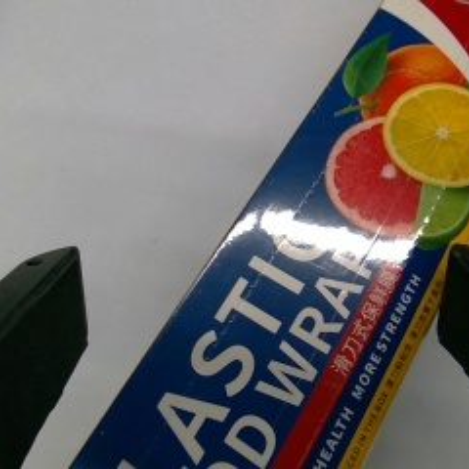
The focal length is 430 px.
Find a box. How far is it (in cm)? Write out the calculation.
Location: (260, 387)
Edge pixels: (260, 188), (436, 305)
Size in the image = sqrt((436 - 260)**2 + (305 - 188)**2) = 211 px
Real size ~ 4.8 cm
Distance from the camera = focal length * real size / size in the image = 430 * 4.8 / 211 = 9.8 cm
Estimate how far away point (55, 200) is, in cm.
16.6
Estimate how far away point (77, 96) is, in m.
0.18
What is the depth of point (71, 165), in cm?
17.1
